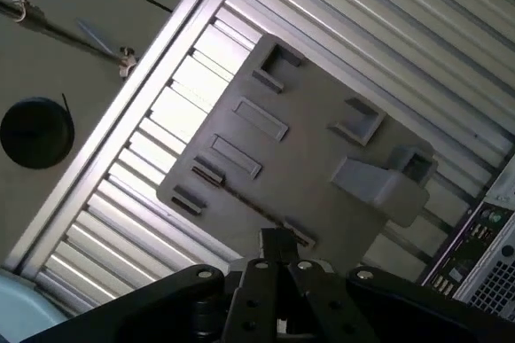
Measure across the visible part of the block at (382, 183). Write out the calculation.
Physical size: about 2.8 cm
Edge pixels: (369, 205), (392, 169)
Apparent size = sqrt((392 - 369)^2 + (205 - 169)^2) = 43 px
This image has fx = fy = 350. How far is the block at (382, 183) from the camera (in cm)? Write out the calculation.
Distance from the camera = focal length * physical size / apparent size = 350 * 2.8 / 43 = 22.8 cm
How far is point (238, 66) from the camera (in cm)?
36.4
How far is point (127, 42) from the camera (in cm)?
115.3
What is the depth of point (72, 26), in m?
1.150
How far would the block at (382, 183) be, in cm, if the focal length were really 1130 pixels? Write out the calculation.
Distance from the camera = focal length * physical size / apparent size = 1130 * 2.8 / 43 = 73.6 cm
